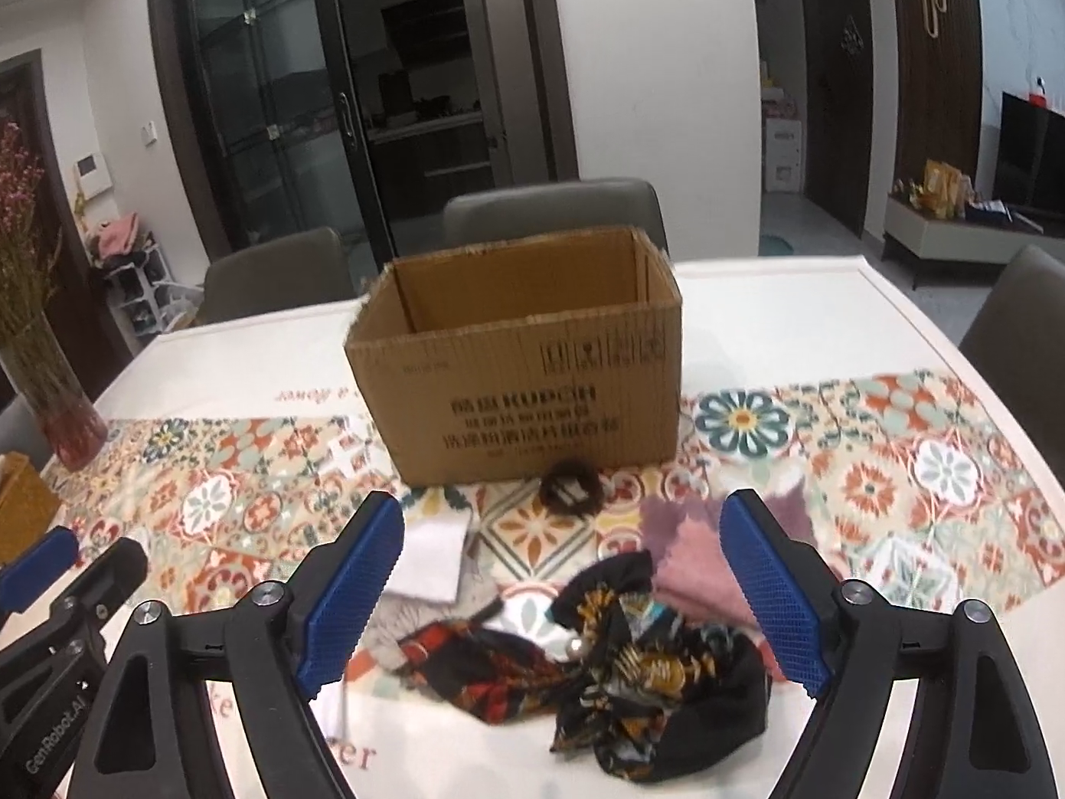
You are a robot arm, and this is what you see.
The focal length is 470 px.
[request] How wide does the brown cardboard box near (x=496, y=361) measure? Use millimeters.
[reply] 225 mm
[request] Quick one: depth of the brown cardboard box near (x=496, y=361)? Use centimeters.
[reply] 30.8 cm
